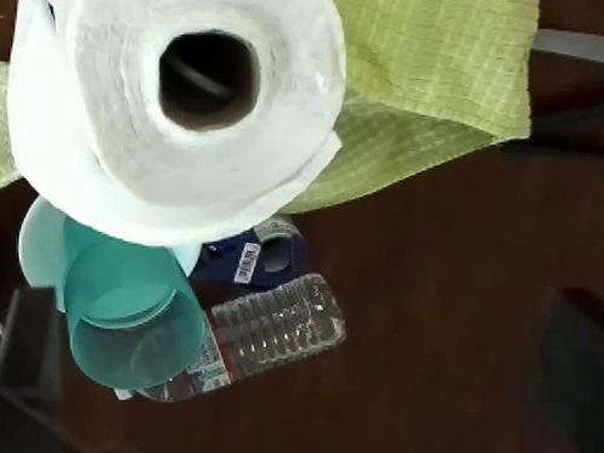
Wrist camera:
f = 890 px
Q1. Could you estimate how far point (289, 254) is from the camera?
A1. It's 733 millimetres away.

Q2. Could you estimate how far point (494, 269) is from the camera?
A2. It's 828 millimetres away.

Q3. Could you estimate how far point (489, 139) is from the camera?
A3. It's 685 millimetres away.

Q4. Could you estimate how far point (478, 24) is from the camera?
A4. It's 617 millimetres away.

